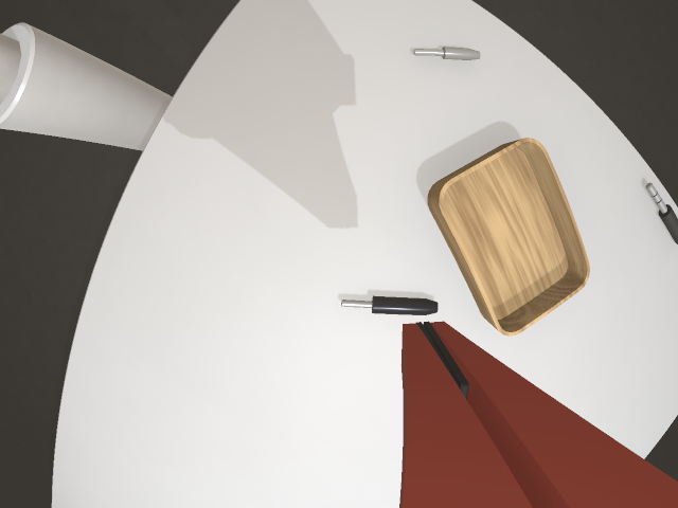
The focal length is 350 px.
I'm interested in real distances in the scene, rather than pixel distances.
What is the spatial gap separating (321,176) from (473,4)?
151 mm

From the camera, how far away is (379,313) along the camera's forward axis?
197 millimetres

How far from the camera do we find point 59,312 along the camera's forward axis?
0.935 meters

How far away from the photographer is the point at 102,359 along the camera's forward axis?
0.698 feet

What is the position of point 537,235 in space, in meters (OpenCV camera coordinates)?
(0.124, -0.012, 0.192)

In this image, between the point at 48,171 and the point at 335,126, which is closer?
the point at 335,126

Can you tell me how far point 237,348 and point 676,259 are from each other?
356 mm

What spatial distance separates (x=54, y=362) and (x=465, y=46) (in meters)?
1.511

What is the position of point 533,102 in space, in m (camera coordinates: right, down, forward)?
(0.122, -0.096, 0.181)

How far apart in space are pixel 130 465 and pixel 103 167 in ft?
3.037

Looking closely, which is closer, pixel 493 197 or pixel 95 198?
pixel 493 197

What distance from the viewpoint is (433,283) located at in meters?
0.201

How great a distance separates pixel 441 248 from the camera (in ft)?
0.646

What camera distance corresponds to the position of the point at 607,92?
2.622ft

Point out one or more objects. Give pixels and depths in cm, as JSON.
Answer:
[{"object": "tray", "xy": [512, 234], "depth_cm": 19.2}, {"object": "plug", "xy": [395, 305], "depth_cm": 19.3}]

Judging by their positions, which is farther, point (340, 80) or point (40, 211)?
point (40, 211)

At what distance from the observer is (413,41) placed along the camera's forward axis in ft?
0.578

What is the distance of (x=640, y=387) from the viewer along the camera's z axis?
217mm
